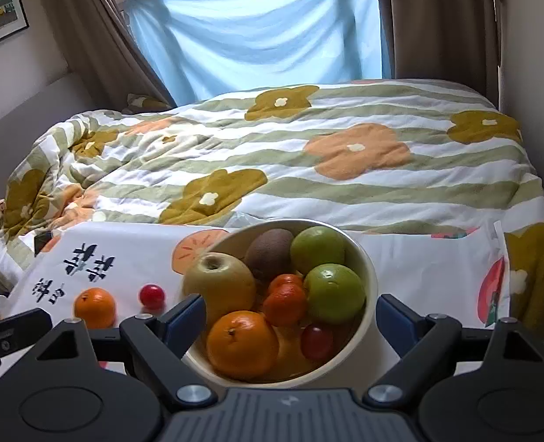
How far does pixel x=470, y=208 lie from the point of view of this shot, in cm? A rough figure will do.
58 cm
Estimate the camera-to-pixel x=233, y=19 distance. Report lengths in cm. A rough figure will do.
141 cm
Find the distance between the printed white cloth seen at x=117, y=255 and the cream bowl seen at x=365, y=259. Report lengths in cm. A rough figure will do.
36 cm
